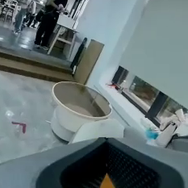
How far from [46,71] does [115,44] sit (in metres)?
1.45

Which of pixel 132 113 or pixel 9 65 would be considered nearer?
pixel 132 113

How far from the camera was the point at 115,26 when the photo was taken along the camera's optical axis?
5.939 ft

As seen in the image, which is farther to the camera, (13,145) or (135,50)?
(135,50)

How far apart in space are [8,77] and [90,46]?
163.9 centimetres

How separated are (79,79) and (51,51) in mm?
1155

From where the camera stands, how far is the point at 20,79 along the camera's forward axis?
1.85 meters

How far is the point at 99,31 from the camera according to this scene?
2.23 meters

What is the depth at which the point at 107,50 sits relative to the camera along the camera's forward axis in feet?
6.29

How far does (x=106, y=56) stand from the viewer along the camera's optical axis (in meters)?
1.91

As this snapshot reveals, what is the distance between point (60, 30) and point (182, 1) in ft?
7.67

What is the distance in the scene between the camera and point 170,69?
1194 millimetres

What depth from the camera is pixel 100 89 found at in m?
1.94

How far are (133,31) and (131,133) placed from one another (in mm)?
1542

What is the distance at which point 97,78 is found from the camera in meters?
2.06

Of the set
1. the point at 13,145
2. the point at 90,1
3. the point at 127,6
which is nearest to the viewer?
the point at 13,145

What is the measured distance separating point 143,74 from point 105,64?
666 mm

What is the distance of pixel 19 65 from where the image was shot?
2.04 metres

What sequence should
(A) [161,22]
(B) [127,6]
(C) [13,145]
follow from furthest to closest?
(B) [127,6] → (A) [161,22] → (C) [13,145]

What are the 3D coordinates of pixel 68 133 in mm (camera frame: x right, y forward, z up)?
(-243, 1127, -372)

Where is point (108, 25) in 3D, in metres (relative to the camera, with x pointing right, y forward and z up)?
(0.252, 2.000, 1.254)

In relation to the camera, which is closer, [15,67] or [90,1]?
[15,67]

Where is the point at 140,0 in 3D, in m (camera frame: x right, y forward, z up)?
(0.698, 1.476, 1.447)
